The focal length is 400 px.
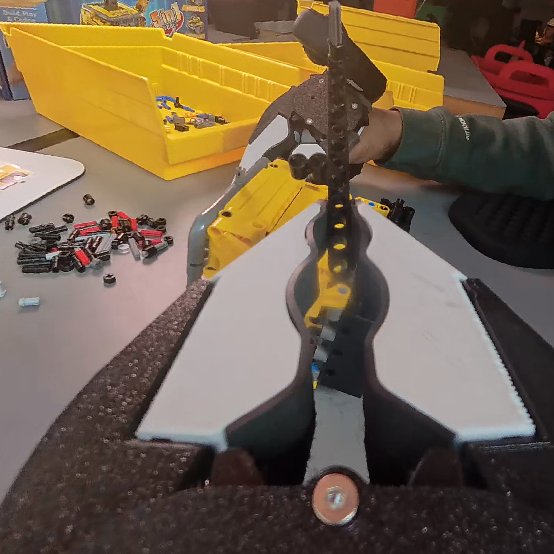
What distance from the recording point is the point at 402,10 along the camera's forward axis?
2.705 meters

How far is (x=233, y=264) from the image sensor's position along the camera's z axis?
0.346 feet

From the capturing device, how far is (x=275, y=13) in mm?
3810

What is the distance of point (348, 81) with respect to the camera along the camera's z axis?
1.049ft

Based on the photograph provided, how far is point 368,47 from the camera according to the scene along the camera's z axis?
724 mm

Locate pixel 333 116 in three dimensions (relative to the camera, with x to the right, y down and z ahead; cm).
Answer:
(2.3, -6.1, 14.4)

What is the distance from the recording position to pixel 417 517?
50mm

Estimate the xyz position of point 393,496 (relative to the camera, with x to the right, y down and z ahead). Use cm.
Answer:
(1.6, 2.9, 5.3)

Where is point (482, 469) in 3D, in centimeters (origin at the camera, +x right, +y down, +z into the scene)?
(3.1, 2.9, 5.7)

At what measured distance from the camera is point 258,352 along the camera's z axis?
0.081 meters

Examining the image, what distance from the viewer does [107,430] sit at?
0.236 ft

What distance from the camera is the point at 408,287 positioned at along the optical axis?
0.298 feet
